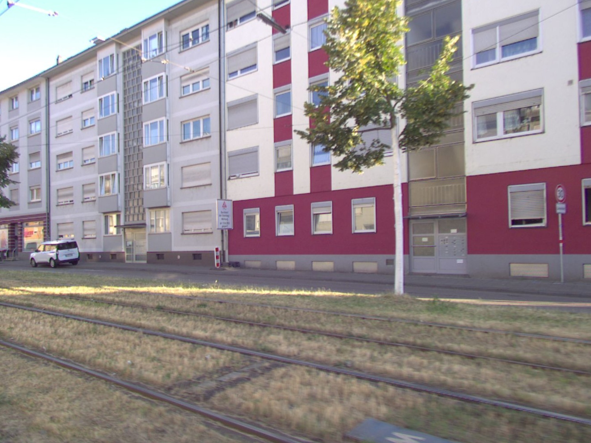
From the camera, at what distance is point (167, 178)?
89.7 feet

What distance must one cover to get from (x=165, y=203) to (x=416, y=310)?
21.6 meters

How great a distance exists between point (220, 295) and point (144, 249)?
796 inches

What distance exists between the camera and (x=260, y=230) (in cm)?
2365

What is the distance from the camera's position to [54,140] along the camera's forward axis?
3488cm

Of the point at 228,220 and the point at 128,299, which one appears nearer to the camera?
the point at 128,299

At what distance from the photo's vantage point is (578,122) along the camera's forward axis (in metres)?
16.4

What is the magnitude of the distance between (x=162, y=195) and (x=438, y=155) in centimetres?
1588

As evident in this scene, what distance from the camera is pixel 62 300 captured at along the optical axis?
9.06 meters

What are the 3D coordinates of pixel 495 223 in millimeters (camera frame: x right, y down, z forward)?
(7256, 102, 17652)

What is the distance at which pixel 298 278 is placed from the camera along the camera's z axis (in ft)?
61.6

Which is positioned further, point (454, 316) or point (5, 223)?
point (5, 223)

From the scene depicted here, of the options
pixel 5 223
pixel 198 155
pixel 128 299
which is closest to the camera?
pixel 128 299

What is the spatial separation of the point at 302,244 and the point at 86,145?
66.2 feet

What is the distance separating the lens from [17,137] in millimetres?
37995

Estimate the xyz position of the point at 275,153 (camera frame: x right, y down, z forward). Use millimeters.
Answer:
(-1082, -3399, 23294)

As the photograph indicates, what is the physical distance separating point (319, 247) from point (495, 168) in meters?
7.94

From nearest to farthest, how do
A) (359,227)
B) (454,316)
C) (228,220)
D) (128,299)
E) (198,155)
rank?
(454,316) < (128,299) < (359,227) < (228,220) < (198,155)

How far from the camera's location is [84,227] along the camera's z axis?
32514mm

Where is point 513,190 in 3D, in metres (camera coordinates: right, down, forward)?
(7.77, -1.07, 17.42)

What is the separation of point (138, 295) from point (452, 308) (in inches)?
260

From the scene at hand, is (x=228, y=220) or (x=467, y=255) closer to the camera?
(x=467, y=255)

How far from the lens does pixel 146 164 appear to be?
28.2 m
